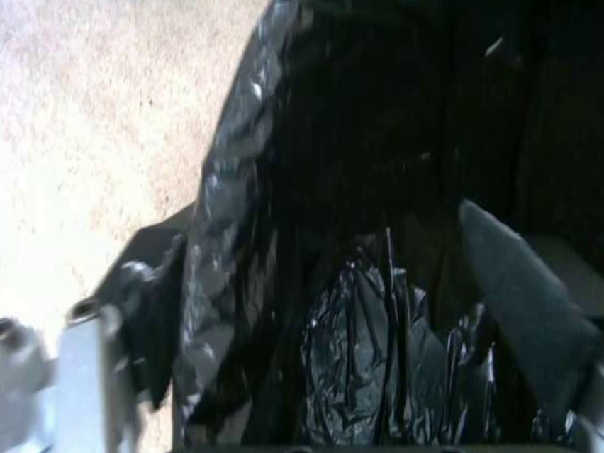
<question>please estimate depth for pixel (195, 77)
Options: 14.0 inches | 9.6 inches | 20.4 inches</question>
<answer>14.0 inches</answer>
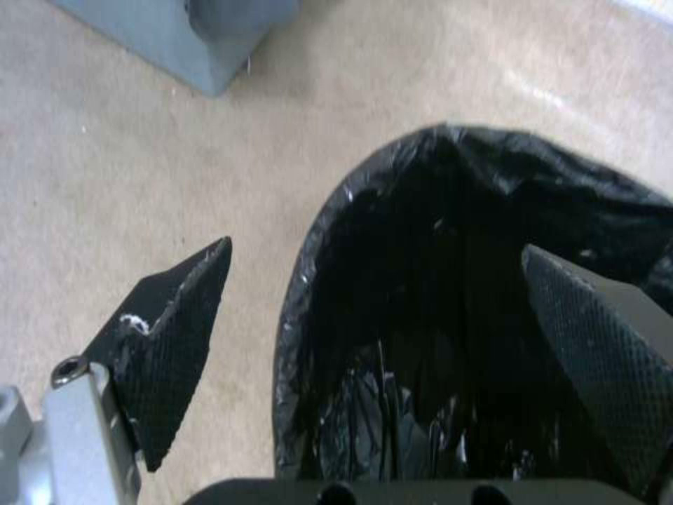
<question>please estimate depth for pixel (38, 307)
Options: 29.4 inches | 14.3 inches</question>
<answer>14.3 inches</answer>
